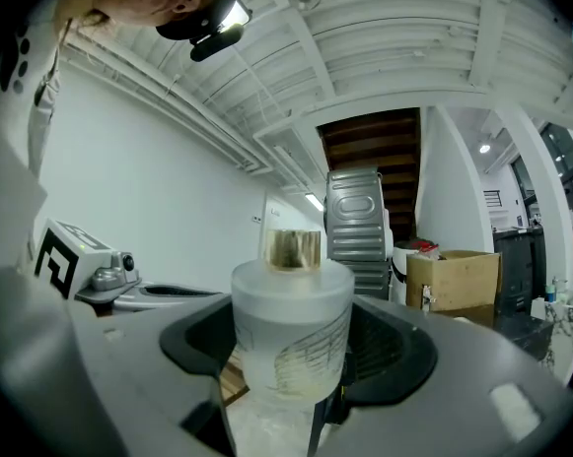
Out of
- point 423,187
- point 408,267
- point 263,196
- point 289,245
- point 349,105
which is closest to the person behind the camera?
point 289,245

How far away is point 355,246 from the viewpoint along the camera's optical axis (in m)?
1.08

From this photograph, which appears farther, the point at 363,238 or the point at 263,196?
the point at 263,196

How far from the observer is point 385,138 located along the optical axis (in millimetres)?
1421

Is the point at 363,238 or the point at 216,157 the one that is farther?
the point at 216,157

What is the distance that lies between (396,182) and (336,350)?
89.76 inches

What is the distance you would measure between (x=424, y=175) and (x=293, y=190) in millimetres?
2366

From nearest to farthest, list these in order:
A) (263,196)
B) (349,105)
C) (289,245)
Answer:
(289,245) < (349,105) < (263,196)

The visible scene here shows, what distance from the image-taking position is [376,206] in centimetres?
104.6

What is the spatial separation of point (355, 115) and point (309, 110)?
1.604 ft

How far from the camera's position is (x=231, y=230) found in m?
2.10

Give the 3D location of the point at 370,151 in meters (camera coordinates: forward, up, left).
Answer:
(1.579, 0.974, -1.047)

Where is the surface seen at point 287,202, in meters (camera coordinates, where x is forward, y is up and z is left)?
(3.346, 0.595, -0.020)

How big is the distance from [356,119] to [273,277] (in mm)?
2062

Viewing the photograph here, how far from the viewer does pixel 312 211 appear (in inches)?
175.10

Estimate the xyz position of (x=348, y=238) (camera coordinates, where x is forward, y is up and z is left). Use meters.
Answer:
(1.116, -0.084, -0.489)

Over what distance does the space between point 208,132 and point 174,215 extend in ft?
3.60

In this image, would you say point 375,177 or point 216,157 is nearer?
point 375,177

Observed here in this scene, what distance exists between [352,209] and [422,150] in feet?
4.45

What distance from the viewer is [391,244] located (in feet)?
3.21

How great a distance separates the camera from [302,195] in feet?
12.99

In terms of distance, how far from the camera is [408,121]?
111.9 cm

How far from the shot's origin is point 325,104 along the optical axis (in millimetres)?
1166
